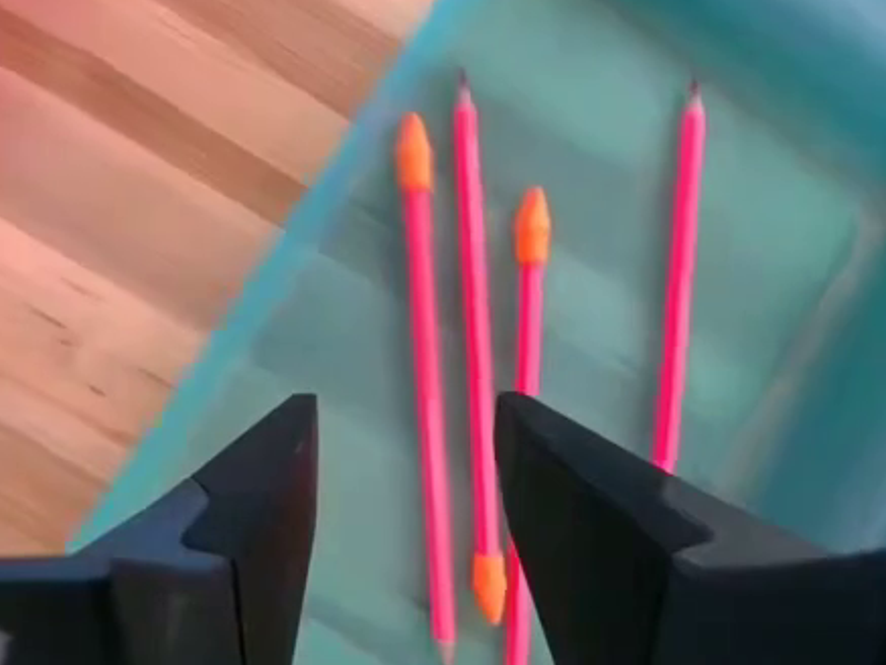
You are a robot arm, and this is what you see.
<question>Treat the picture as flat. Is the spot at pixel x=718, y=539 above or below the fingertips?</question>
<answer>In the picture, the spot at pixel x=718, y=539 is below the fingertips.</answer>
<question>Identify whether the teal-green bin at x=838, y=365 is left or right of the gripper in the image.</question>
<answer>Looks like right.</answer>
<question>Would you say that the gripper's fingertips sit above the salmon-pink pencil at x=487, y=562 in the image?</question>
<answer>Yes.</answer>
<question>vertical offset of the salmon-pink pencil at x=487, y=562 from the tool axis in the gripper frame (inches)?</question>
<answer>For the arm to point straight at the salmon-pink pencil at x=487, y=562, its up/down shift in the gripper frame is 4.2 inches down.</answer>
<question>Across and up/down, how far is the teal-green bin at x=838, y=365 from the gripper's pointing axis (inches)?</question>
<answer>In the gripper's frame, pointing the fingers straight at the teal-green bin at x=838, y=365 calls for a shift of 6.6 inches to the right and 1.9 inches down.</answer>
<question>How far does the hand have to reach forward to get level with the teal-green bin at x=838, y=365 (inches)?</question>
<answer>4.7 inches along the approach axis.</answer>
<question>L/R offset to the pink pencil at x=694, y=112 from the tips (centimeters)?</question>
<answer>11.2 centimeters to the right to line up with the pink pencil at x=694, y=112.</answer>
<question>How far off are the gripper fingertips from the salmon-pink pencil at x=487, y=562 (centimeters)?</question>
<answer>Around 14.2 centimeters to the salmon-pink pencil at x=487, y=562.</answer>
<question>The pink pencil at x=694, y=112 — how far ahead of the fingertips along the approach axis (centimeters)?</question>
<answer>I'd say 15.0 centimeters.</answer>
